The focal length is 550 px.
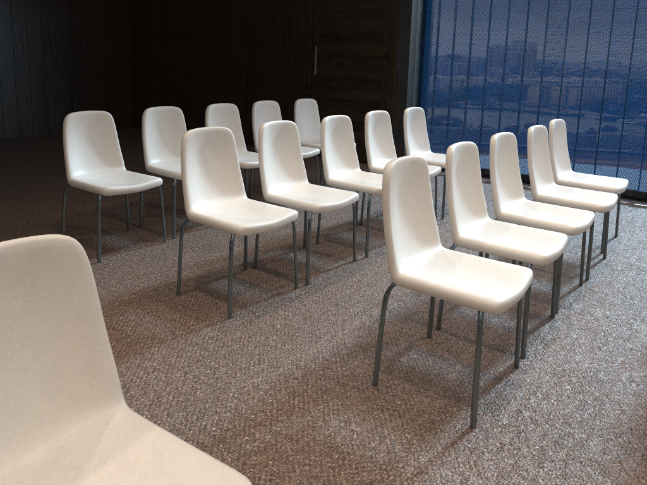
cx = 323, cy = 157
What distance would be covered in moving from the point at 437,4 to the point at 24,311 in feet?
19.9

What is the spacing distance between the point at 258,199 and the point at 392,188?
9.98 feet

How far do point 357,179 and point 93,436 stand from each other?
9.55 ft

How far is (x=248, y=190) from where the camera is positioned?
18.0 ft

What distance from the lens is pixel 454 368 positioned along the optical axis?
2380mm

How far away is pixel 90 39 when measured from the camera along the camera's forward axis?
29.8 feet

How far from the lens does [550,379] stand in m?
2.32

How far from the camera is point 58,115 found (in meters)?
8.81

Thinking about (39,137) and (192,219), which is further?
(39,137)

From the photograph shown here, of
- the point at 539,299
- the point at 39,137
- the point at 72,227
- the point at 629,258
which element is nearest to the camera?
the point at 539,299

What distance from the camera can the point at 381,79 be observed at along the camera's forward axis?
683 centimetres

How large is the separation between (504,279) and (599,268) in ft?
6.01

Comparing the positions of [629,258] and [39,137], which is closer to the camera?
[629,258]

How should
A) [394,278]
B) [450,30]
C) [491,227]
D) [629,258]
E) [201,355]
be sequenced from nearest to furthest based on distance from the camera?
1. [394,278]
2. [201,355]
3. [491,227]
4. [629,258]
5. [450,30]

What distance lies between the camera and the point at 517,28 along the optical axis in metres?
5.98

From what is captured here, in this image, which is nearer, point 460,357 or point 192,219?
point 460,357

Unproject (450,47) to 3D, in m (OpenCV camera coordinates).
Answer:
(1.49, -1.29, 6.47)

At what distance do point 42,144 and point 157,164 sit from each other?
179 inches

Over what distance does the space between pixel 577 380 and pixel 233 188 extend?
1.98 metres

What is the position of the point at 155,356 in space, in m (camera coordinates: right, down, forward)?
(-0.73, 0.87, 2.40)

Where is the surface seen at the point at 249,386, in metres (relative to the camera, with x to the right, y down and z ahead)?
(-0.29, 0.91, 2.20)

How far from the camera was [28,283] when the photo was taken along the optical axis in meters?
1.18

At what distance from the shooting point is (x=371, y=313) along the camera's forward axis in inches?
113
